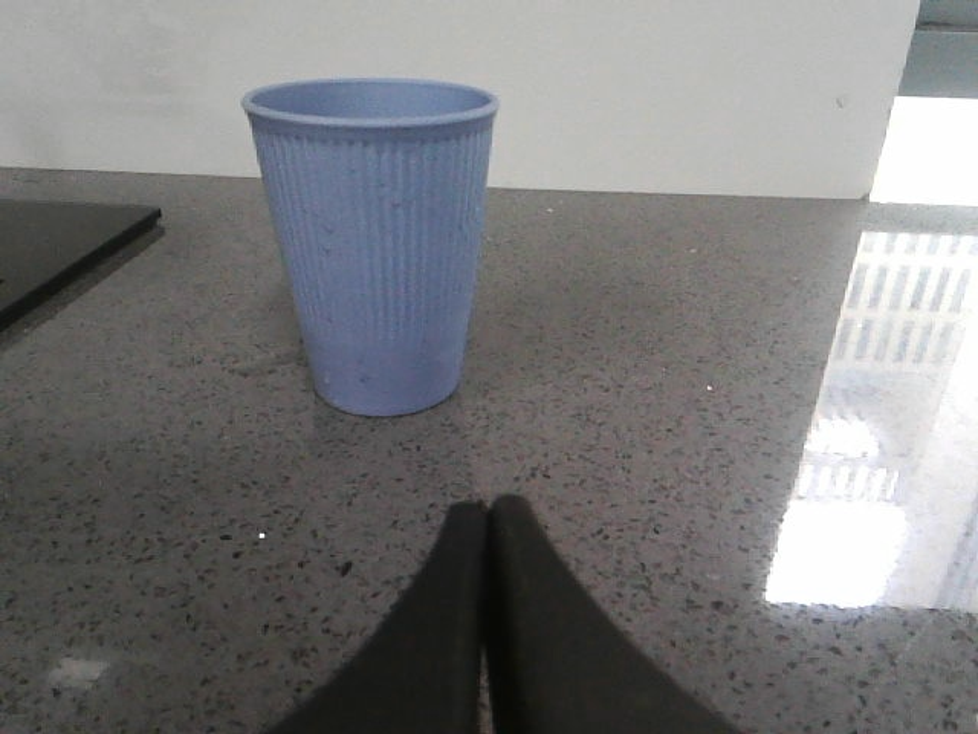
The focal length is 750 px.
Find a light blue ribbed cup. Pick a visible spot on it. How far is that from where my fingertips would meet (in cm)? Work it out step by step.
Where the fingertips would meet: pixel (499, 554), depth ~ 11.7 cm
Light blue ribbed cup: pixel (375, 164), depth ~ 21.7 cm
Forward = object depth - fingertip depth = 21.7 - 11.7 = 10.0 cm
Right of the fingertips ~ -3.5 cm
Down from the fingertips ~ -8.6 cm
Distance = sqrt(forward**2 + right**2 + down**2) = sqrt(10.0**2 + (-3.5)**2 + (-8.6)**2) = 13.6 cm
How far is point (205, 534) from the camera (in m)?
0.216
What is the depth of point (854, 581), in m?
0.207
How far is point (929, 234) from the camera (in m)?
0.468
